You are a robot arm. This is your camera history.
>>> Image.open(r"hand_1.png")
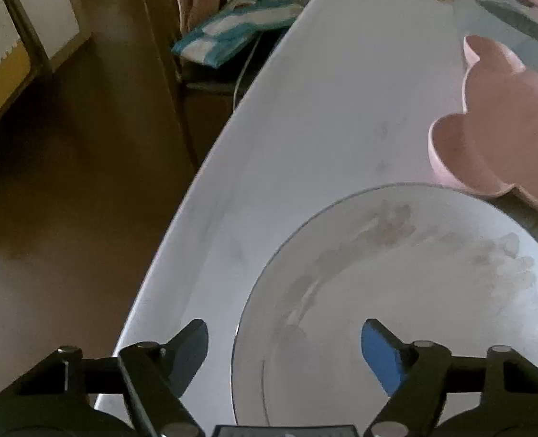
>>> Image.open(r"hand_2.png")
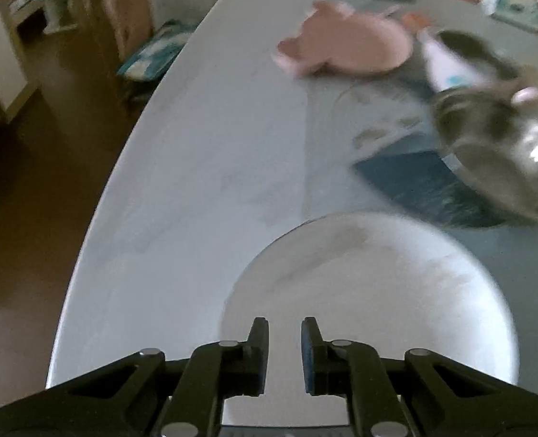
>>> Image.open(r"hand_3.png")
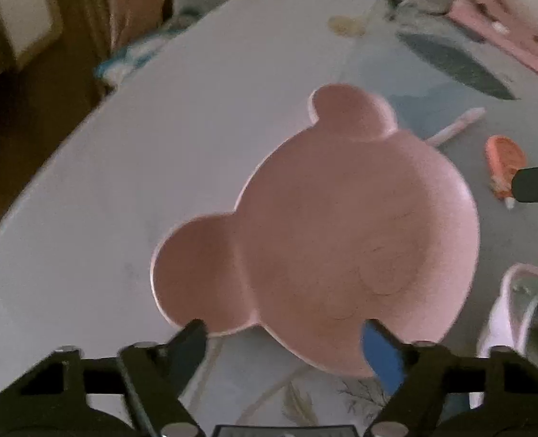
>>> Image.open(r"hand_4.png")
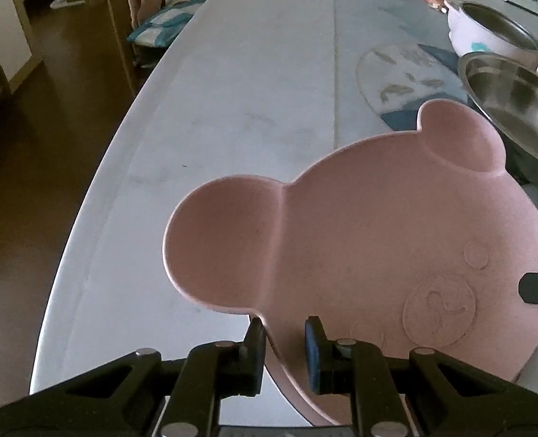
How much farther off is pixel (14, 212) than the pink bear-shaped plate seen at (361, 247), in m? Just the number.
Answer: 0.945
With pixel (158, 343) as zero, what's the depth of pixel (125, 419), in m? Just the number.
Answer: -0.139
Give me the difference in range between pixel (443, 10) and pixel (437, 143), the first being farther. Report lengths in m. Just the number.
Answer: 0.291
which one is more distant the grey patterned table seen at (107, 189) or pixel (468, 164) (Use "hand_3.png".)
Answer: pixel (468, 164)
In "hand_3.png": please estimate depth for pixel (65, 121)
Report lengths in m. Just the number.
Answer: 1.254
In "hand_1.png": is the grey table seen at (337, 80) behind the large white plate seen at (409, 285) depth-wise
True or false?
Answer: True
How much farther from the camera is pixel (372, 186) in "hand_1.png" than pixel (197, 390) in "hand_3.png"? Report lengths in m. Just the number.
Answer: 0.051
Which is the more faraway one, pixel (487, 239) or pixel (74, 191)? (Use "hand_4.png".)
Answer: pixel (74, 191)
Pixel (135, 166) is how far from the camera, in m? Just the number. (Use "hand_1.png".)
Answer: 1.189
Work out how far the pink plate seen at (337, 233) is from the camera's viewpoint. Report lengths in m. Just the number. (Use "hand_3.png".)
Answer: 0.239
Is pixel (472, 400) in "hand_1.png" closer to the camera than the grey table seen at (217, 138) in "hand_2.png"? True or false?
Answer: True
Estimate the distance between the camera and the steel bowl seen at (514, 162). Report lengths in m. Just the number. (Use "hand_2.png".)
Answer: 0.355
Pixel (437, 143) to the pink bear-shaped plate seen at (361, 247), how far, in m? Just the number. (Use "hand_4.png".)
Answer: 0.089
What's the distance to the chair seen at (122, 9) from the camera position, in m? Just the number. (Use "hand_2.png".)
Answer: 0.901
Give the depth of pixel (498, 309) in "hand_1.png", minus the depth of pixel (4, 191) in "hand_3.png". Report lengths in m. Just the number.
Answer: -0.874
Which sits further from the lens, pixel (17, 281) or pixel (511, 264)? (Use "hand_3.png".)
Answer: pixel (511, 264)
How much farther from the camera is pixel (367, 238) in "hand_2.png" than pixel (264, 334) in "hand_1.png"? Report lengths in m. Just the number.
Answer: 0.073
